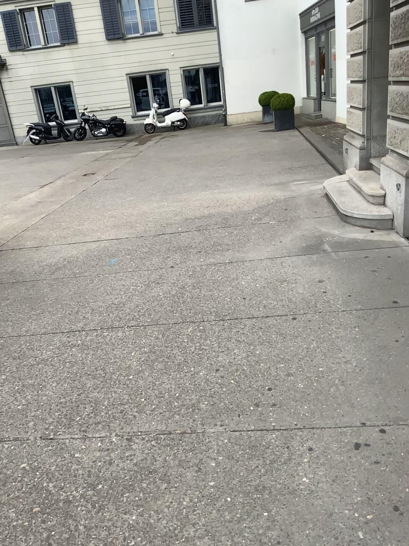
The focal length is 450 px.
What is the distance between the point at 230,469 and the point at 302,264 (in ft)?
7.39

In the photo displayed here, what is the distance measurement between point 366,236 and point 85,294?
2670 millimetres

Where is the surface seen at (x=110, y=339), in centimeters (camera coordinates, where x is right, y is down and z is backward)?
(-65, 50, -316)

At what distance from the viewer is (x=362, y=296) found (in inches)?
127

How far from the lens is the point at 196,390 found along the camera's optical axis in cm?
252

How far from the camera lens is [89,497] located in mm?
1938

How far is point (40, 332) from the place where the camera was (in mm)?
3387

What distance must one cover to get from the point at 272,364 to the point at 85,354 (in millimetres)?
1249

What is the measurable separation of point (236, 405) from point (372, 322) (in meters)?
1.13

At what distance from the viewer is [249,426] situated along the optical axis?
2.20m

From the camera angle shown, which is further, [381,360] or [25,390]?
[25,390]

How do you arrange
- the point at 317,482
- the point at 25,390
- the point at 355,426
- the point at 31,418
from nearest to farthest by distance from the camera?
the point at 317,482 < the point at 355,426 < the point at 31,418 < the point at 25,390

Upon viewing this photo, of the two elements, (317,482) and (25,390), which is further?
(25,390)

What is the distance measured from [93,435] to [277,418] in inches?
36.4

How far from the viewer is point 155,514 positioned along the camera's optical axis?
71.5 inches

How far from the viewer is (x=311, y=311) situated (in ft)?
10.3

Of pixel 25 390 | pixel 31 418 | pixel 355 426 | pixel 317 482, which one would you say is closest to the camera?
pixel 317 482

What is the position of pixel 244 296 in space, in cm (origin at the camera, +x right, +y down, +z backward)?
(32, 23, -350)

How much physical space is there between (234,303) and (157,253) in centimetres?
146

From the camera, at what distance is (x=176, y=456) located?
208cm

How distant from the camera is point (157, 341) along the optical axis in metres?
3.06

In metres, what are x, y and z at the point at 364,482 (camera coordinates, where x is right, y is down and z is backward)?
(0.65, 0.87, -1.82)

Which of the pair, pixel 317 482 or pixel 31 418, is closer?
pixel 317 482
